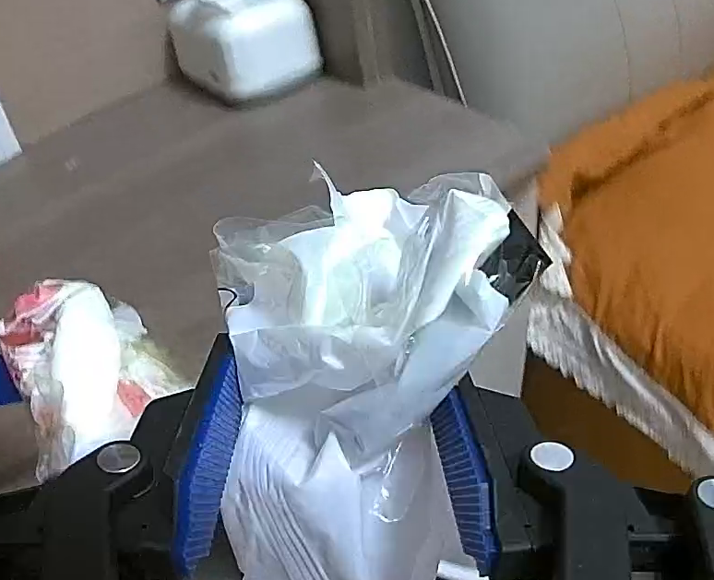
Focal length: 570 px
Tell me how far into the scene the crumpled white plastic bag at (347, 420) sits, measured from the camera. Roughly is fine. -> 95 millimetres
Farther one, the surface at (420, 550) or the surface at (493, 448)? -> the surface at (420, 550)
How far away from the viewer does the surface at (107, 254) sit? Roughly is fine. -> 385 millimetres
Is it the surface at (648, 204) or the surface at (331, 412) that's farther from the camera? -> the surface at (648, 204)
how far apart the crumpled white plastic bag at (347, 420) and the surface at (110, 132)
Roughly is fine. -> 551 millimetres
